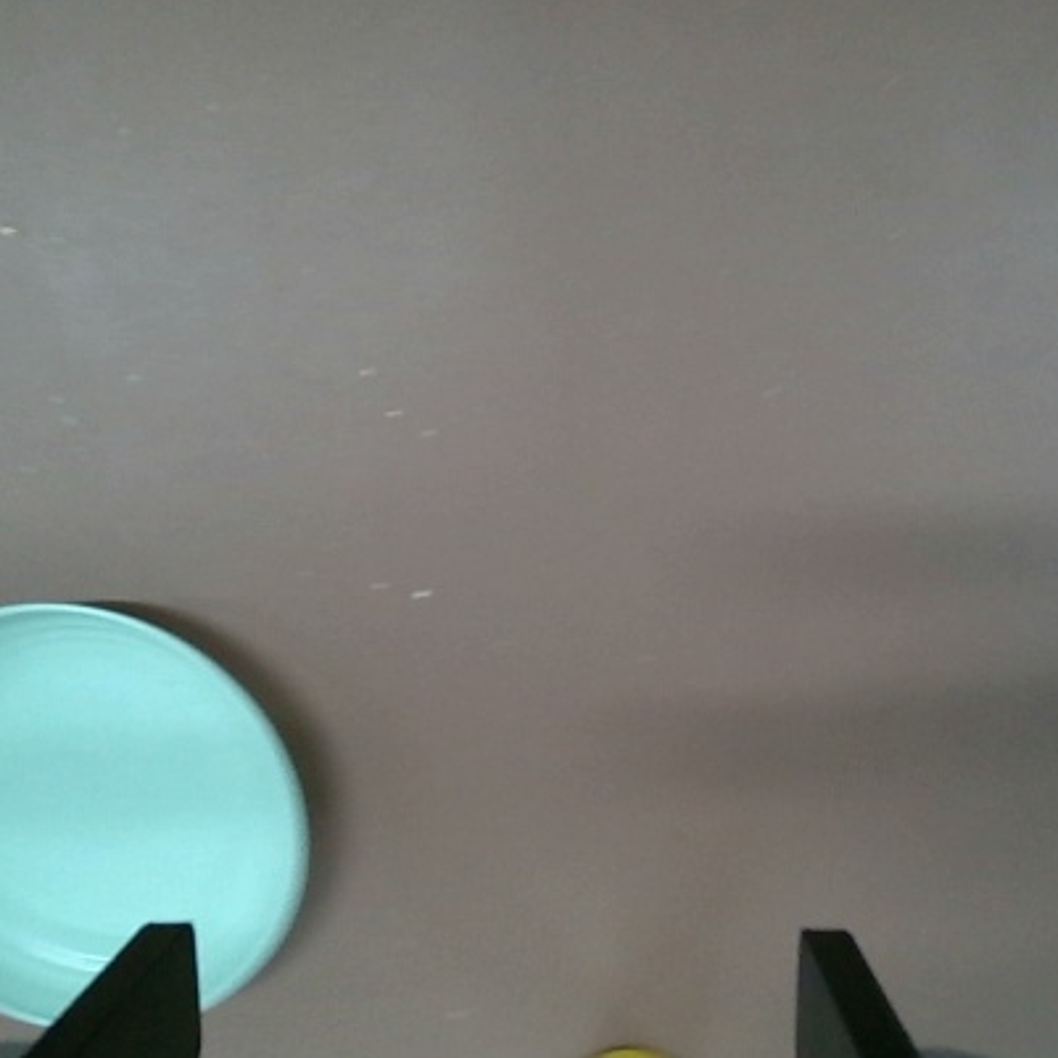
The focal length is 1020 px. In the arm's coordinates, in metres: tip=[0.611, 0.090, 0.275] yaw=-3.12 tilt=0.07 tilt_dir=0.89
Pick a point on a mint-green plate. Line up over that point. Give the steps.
Mint-green plate: pixel (62, 779)
Spot straight below the gripper: (574, 608)
Error right in the picture ≈ -0.232 m
Error up in the picture ≈ -0.077 m
Picture right, in the arm's axes = (cos(yaw), sin(yaw)) = (cos(-3.12), sin(-3.12)) = (-1.000, -0.022)
Picture up, in the arm's axes = (-sin(yaw), cos(yaw)) = (0.022, -1.000)
Move = error right × picture right + error up × picture up = -0.232 × (-1.000, -0.022) + (-0.077) × (0.022, -1.000) = (0.230, 0.082) m
New position = tip + move = (0.611, 0.090) + (0.230, 0.082) = (0.841, 0.172) m
Length of the move = √(0.230² + 0.082²) = 0.244 m
Lined up already (within 0.02 m)? 0.244 ≥ 0.02, so no
